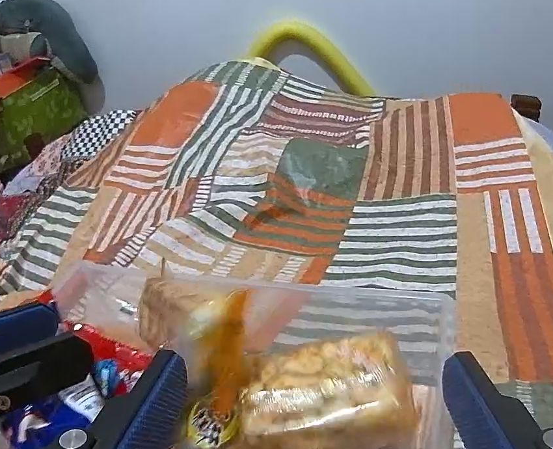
Quick one: depth of the spot at (x=51, y=205) in mm?
585

Is the spot at (x=271, y=386) nearer the camera than the spot at (x=116, y=260), or is it the reverse?
spot at (x=271, y=386)

Camera-to-spot at (x=82, y=222) range in mm?
559

Guess how far the spot at (x=226, y=415) is from the lens. Answer in mm.
164

depth from camera for the spot at (x=308, y=374)
Answer in mm.
164

how far away is the spot at (x=308, y=374) from the spot at (x=524, y=440)
Answer in mm.
110

Give me the depth of the spot at (x=524, y=440). Answer in mm.
62

